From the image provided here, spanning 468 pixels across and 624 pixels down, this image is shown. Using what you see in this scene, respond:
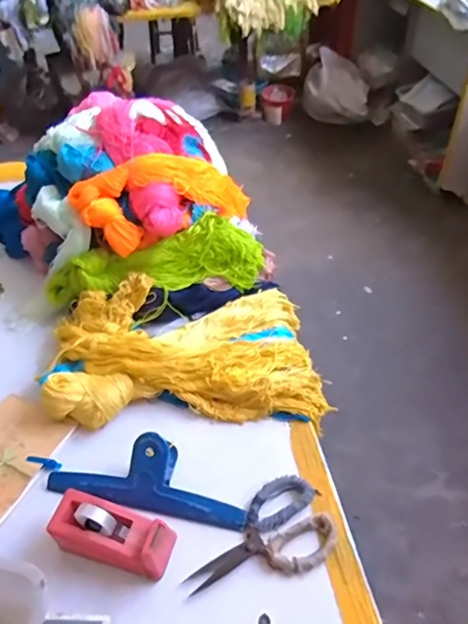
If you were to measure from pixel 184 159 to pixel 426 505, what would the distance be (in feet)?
3.638

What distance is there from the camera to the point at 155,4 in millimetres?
2482

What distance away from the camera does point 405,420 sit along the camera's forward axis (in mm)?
1525

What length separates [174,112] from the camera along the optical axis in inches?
40.19

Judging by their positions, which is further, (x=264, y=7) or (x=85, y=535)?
(x=264, y=7)

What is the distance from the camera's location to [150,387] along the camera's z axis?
0.801 m

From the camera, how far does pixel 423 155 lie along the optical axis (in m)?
2.236

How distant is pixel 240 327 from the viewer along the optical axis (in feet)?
2.887

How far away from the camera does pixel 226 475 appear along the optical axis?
0.720m

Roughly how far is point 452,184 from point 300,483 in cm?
195.7

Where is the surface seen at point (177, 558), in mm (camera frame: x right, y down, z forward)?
(-74, 327, 642)

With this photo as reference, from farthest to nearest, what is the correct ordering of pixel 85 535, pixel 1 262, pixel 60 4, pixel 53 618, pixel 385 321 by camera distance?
pixel 60 4, pixel 385 321, pixel 1 262, pixel 85 535, pixel 53 618

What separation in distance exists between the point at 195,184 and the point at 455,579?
1152 millimetres

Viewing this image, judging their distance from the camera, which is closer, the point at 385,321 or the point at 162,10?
the point at 385,321

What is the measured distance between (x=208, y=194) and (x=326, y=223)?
1.365 m

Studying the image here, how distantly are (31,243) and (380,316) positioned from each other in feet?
4.174

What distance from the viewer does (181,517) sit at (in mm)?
682

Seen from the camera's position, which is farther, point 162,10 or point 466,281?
point 162,10

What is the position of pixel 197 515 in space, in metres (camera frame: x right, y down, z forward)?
(-0.050, 0.283, 0.674)

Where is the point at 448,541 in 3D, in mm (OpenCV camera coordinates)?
(564, 605, 1273)

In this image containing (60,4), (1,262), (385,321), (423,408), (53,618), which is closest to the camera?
(53,618)

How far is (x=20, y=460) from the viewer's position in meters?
0.746

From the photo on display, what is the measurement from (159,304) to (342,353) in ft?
3.169
